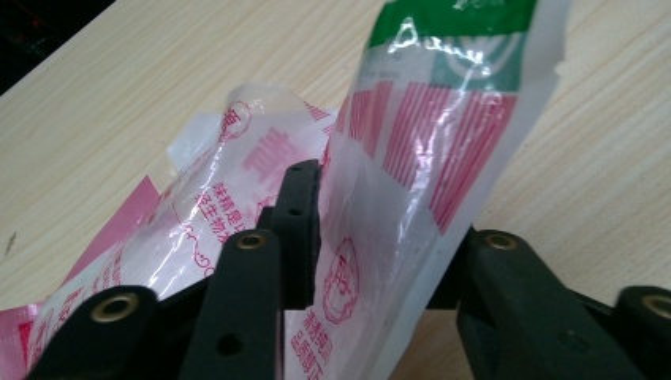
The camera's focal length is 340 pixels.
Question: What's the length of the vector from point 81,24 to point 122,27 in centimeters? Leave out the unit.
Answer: 153.9

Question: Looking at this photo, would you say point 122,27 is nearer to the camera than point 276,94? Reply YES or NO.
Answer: NO.

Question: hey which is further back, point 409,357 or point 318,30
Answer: point 318,30

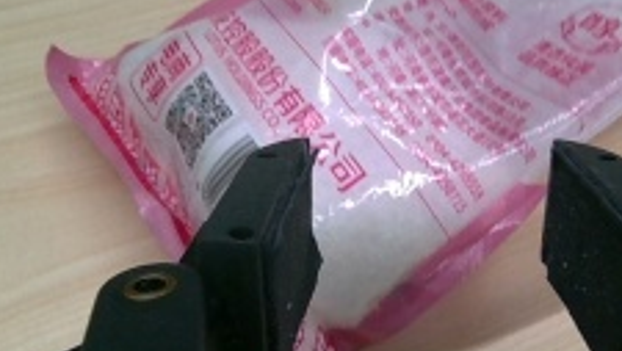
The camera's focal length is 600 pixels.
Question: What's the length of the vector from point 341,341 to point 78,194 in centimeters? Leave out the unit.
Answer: 10.7

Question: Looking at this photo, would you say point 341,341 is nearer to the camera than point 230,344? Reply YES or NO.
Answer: NO.

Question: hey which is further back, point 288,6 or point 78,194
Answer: point 78,194

